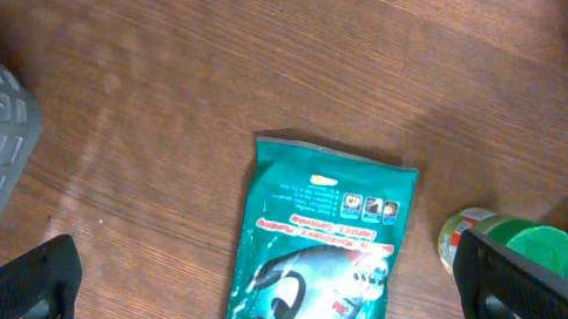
From the camera's view, does putting your hand on the right side of the green packet located at (x=330, y=197) and pushing move the green packet located at (x=330, y=197) toward the green-lidded jar located at (x=533, y=238)?
no
Measuring horizontal pixel position from the image's left edge, is the green-lidded jar located at (x=533, y=238) farther from that edge than the green packet located at (x=330, y=197)?
yes
